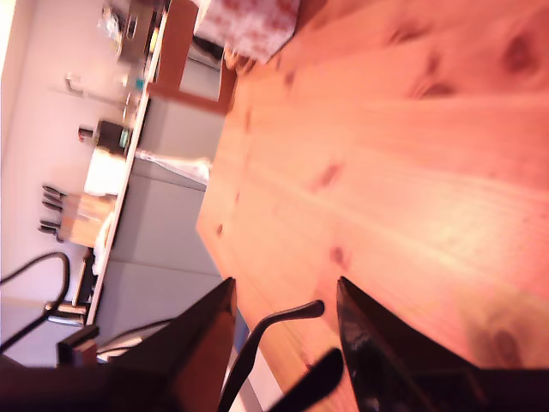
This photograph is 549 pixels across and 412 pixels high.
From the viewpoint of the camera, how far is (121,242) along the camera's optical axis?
1920 mm

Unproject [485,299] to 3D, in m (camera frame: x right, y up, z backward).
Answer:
(0.105, -0.046, -0.198)

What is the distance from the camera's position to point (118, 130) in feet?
6.971

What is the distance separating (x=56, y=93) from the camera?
2031mm

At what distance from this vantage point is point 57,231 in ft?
7.055

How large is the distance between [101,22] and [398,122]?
2.154 metres

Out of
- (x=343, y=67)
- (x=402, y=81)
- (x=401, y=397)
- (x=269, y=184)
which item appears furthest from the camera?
(x=269, y=184)

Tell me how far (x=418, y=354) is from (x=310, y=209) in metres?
0.314

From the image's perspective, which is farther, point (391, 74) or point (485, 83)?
point (391, 74)

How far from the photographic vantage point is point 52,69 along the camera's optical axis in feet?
6.555

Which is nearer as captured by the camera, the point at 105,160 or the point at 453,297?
the point at 453,297

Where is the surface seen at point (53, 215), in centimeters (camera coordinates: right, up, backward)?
(-124.9, -4.2, -215.0)

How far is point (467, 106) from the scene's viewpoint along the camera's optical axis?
0.239 meters

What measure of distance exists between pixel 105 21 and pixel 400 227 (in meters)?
2.136

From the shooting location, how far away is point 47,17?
76.12 inches

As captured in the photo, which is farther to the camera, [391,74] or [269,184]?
[269,184]

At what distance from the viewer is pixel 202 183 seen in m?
1.945

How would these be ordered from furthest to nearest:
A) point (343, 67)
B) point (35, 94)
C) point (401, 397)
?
point (35, 94), point (343, 67), point (401, 397)

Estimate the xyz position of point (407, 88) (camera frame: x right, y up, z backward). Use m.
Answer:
(0.097, 0.091, -0.297)

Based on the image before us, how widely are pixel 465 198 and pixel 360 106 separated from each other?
15.9 cm

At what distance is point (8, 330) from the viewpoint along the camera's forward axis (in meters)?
2.191

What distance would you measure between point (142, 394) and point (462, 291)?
0.192 m

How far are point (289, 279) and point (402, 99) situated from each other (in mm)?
207
